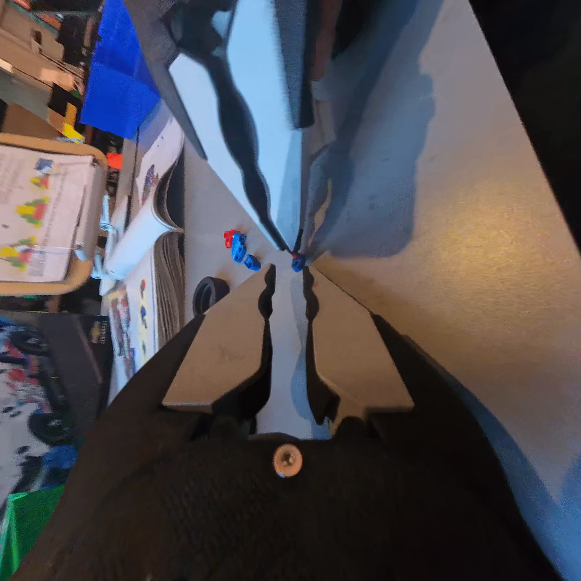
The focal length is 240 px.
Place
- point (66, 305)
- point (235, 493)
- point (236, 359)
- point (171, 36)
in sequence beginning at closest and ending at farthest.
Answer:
point (235, 493) → point (236, 359) → point (171, 36) → point (66, 305)

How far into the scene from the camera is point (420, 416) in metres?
0.06

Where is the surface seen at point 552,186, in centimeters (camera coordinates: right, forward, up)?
(14.6, 13.6, 5.8)

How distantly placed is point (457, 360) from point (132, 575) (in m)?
0.11

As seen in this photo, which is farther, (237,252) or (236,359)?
(237,252)

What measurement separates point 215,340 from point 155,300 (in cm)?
21.0

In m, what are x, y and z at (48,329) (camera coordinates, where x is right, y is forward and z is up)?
(-0.436, 0.439, -0.071)

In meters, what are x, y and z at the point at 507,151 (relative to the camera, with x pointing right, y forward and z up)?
(0.083, 0.094, 0.053)

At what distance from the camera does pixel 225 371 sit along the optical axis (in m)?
0.07

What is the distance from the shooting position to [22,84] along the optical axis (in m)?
4.87

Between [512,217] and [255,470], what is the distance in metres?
0.12

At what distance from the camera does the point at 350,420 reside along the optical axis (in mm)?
60

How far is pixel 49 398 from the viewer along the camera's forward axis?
427mm

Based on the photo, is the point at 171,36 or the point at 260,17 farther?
the point at 171,36

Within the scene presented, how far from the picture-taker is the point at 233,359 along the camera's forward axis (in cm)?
7.6

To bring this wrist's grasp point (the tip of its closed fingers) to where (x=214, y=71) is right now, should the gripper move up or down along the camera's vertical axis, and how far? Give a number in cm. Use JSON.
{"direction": "up", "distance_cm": 8.1}

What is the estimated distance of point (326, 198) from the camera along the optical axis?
15.4 cm

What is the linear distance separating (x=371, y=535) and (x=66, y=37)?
4718mm

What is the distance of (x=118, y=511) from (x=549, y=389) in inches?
4.66

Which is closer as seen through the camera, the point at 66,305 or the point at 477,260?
the point at 477,260

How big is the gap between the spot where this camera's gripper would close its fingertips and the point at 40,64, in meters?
7.97

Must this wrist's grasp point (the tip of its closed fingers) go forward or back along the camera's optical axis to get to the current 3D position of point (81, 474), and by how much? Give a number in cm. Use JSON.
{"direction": "back", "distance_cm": 10.1}

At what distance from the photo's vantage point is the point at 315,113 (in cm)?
16.0

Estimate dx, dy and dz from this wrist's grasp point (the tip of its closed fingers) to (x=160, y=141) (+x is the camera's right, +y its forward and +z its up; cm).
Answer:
(-23.4, 28.7, 25.4)

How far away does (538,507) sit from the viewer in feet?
0.25

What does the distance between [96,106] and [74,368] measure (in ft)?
1.83

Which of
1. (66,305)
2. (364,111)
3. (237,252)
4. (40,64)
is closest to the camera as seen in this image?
(364,111)
